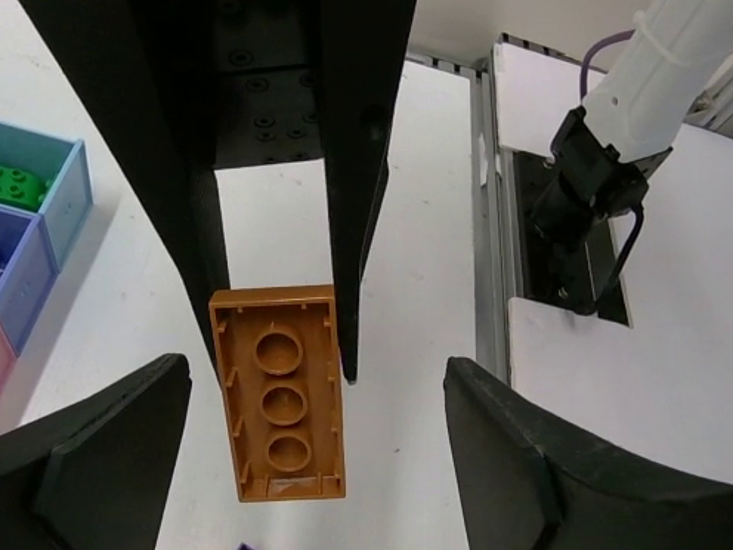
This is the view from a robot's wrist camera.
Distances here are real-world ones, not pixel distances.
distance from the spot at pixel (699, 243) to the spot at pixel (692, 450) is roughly 26.5 cm
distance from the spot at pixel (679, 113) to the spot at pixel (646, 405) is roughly 25.3 cm
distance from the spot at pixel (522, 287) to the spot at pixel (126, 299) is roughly 35.6 cm
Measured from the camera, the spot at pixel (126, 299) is 44.5 cm away.
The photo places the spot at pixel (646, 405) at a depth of 53.1 cm.
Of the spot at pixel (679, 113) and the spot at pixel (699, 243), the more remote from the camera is the spot at pixel (699, 243).
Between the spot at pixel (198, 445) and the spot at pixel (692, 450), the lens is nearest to the spot at pixel (198, 445).
